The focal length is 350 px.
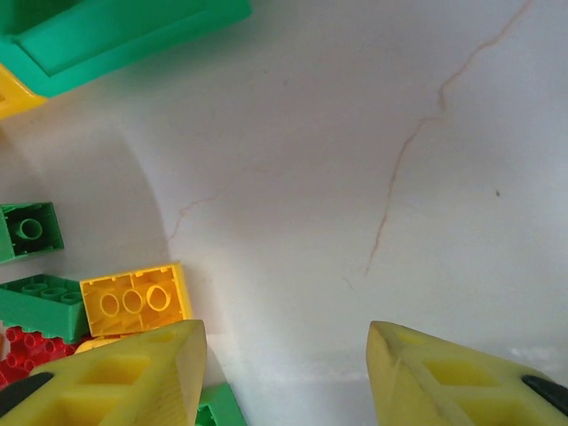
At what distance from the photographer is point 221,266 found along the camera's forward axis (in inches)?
7.40

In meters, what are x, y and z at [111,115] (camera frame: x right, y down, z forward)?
(-0.101, -0.057, 0.204)

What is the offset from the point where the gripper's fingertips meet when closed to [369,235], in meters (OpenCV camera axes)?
(0.039, -0.023, 0.068)

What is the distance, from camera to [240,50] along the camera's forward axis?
0.575ft

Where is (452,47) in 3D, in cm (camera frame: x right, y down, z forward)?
(7.1, -7.0, 14.5)

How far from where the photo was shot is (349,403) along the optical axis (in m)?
0.171

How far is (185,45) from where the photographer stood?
0.185 m

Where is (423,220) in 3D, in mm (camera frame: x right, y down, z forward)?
(63, 3, 154)

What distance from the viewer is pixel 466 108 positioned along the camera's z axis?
0.145 meters

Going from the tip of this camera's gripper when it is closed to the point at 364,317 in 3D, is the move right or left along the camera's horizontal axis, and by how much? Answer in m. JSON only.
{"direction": "right", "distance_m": 0.038}

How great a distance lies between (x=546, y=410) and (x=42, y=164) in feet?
0.880

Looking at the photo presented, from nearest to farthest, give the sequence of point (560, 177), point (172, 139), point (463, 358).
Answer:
point (463, 358) < point (560, 177) < point (172, 139)

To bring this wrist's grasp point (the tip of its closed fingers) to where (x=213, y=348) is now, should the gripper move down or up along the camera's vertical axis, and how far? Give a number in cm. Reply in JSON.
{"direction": "down", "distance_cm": 4.2}

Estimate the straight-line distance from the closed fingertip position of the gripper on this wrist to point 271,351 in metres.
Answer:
0.097

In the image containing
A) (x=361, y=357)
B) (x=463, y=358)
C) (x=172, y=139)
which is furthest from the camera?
(x=172, y=139)

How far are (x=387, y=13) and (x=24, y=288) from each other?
24.9 cm

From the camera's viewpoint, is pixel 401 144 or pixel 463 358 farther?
pixel 401 144

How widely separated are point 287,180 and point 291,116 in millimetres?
31

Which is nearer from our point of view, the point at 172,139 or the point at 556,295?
the point at 556,295

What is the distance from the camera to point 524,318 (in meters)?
0.144

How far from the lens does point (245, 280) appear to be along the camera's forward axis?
0.184m

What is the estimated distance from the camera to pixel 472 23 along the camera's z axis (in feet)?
0.466

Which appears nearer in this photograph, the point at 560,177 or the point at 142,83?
the point at 560,177

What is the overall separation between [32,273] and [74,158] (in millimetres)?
88

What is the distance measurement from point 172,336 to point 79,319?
5.53 inches

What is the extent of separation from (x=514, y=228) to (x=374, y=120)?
74 millimetres

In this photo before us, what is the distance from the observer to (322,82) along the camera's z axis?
0.536ft
